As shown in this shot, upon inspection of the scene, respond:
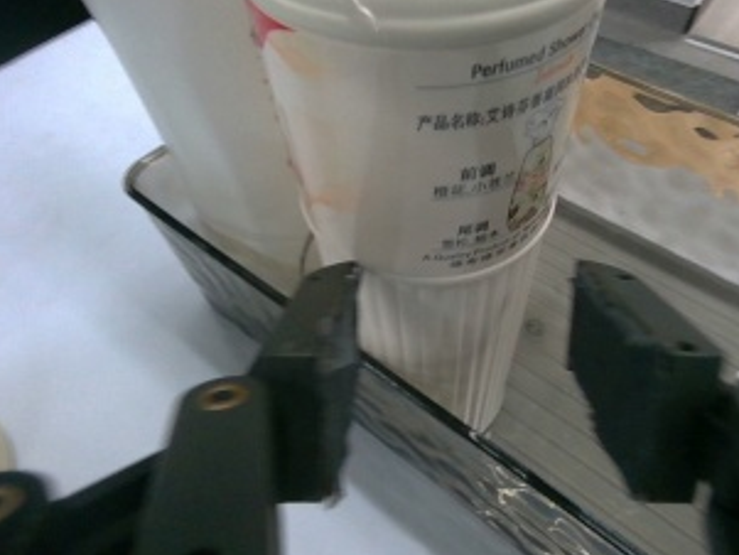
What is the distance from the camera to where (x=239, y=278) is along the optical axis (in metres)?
0.164

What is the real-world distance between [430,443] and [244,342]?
11.1cm

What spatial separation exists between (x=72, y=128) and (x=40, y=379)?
0.165 metres

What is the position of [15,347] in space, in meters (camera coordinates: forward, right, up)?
(0.248, -0.154, -0.031)

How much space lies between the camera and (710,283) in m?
0.222

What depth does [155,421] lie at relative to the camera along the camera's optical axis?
0.220m

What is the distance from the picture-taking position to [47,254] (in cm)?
27.6

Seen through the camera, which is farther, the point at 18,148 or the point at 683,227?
the point at 18,148

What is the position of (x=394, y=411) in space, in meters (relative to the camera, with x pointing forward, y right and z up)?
(0.155, 0.007, -0.039)

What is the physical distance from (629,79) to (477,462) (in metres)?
0.155

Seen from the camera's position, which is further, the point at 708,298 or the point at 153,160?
the point at 708,298

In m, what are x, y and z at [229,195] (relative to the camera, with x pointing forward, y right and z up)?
(0.167, -0.042, 0.025)

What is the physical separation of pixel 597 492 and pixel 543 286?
0.088 meters

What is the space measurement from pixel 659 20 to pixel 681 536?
1.623 metres

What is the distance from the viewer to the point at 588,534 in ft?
0.376

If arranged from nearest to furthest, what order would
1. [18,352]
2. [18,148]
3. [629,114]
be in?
[629,114] → [18,352] → [18,148]

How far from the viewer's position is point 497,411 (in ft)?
0.640

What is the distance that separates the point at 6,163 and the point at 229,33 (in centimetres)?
26.0

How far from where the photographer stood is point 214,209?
0.570 feet

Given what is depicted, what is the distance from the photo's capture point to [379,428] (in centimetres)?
18.8

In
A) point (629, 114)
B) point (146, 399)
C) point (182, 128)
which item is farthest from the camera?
point (146, 399)

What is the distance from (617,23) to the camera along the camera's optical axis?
1.422 meters
